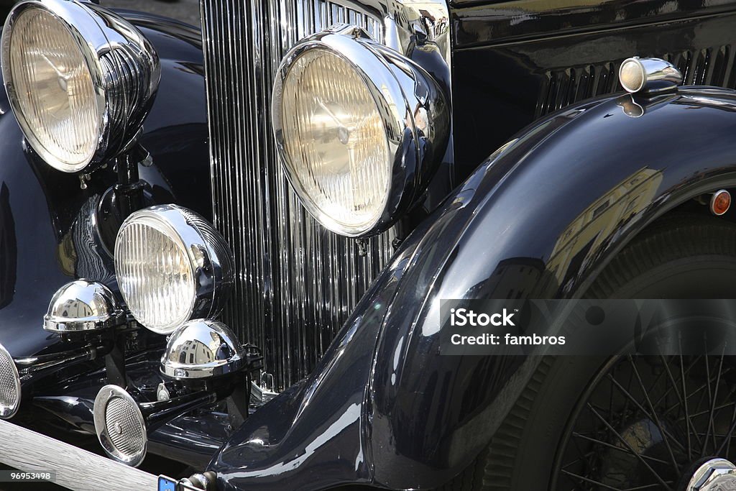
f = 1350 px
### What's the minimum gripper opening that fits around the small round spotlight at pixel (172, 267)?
About 0.5 feet

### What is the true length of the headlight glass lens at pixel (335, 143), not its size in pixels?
About 0.7 feet

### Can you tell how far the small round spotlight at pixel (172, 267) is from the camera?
About 5.5 feet

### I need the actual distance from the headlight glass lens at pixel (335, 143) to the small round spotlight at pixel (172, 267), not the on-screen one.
About 0.9 feet

